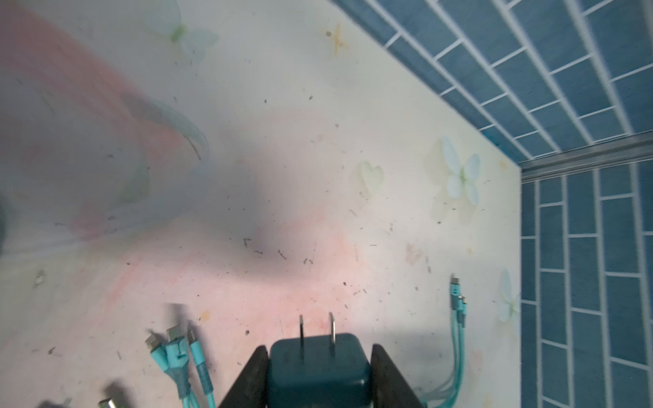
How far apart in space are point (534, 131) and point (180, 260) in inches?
22.31

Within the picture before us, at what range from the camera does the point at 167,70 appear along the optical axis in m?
0.159

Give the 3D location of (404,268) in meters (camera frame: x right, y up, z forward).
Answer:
(0.100, -0.049, 0.265)

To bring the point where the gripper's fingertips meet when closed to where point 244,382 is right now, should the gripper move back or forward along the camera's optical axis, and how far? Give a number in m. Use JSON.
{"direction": "back", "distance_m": 0.021}

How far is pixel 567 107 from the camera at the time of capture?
1.144 feet

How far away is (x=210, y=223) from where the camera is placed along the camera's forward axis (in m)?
0.165

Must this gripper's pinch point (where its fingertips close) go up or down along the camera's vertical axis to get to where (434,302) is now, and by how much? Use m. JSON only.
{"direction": "down", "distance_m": 0.043}

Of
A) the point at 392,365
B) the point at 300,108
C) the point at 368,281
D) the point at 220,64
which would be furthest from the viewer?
the point at 368,281

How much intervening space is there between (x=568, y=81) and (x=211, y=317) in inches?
19.59

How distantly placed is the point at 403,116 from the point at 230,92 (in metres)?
0.208

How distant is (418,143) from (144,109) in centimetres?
28.9

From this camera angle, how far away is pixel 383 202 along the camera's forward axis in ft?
0.842

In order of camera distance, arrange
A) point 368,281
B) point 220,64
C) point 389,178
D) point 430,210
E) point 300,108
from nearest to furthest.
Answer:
1. point 220,64
2. point 300,108
3. point 368,281
4. point 389,178
5. point 430,210

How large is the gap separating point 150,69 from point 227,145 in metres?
0.063

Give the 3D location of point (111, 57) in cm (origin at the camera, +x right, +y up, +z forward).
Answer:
(-12.9, 9.7, 14.4)

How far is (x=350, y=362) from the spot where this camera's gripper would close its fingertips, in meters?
0.018

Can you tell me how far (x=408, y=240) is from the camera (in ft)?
0.896

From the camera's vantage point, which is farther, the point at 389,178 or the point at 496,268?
the point at 496,268

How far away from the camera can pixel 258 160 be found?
18.7cm

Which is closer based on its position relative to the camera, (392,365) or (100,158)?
(392,365)

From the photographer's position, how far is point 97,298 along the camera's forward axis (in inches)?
5.17

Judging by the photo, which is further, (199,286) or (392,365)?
(199,286)

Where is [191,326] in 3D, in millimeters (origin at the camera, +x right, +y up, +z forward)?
(-85, -65, 154)

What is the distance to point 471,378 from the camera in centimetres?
32.1

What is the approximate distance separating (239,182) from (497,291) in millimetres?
434

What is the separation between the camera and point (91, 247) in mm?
132

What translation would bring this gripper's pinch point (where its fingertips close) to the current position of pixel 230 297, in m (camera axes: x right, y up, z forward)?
(-0.063, 0.000, 0.073)
